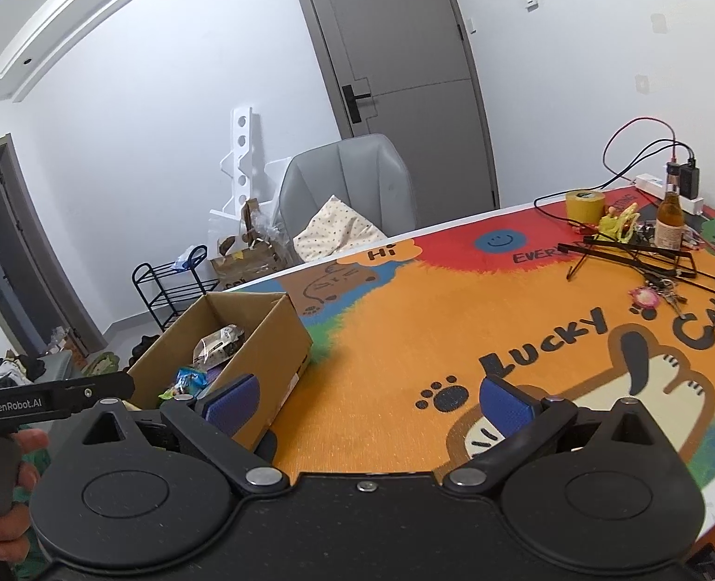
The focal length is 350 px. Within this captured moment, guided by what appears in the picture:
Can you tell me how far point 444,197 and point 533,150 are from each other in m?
0.790

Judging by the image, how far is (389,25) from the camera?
5.225 feet

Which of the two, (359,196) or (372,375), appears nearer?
(372,375)

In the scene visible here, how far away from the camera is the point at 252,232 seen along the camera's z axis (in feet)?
6.326

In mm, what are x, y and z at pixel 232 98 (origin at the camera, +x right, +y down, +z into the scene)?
(-758, -1158, 1778)

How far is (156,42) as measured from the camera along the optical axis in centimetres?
151.6

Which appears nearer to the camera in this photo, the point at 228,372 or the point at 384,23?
the point at 228,372

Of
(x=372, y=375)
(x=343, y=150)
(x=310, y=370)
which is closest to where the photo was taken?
(x=372, y=375)

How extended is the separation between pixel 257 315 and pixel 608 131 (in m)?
1.143

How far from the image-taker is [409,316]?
1.566 ft

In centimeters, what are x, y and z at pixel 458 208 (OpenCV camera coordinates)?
(66.1, -54.2, 218.1)

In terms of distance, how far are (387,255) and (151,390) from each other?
0.467 meters

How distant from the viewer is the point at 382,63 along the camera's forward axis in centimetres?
171.6

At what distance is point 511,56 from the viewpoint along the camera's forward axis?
48.50 inches

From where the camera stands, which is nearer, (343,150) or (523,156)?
(343,150)

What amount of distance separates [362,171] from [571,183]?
847 millimetres

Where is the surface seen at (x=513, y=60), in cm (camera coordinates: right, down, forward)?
(71.7, -107.4, 124.1)

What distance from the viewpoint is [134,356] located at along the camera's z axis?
1.989 meters

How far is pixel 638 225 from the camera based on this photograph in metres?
0.449

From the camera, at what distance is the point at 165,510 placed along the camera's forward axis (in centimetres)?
4.2

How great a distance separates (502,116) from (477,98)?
30.1 cm

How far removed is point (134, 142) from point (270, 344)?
2295 millimetres

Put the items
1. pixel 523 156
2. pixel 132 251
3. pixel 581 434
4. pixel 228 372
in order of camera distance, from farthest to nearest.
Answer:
pixel 132 251 → pixel 523 156 → pixel 228 372 → pixel 581 434
